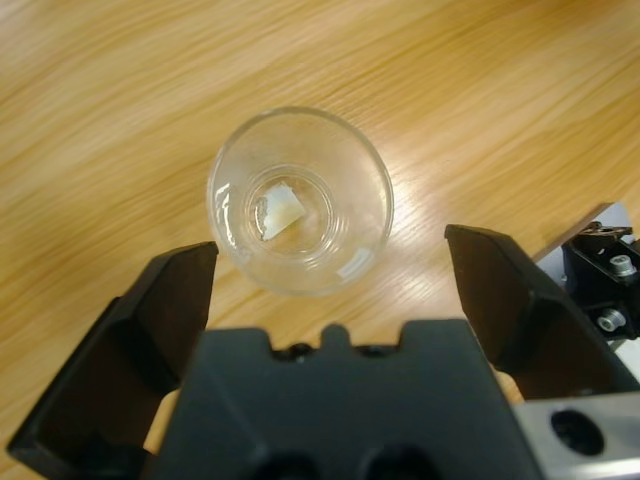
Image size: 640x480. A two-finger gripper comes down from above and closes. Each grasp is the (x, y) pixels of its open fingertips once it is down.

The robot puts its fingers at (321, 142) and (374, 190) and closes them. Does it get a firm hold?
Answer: No

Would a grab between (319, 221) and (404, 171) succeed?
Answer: Yes

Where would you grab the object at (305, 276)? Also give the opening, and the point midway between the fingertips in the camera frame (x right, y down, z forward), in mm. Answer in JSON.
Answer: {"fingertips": [[321, 189], [375, 145]], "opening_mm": 36, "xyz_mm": [11, -46, 149]}

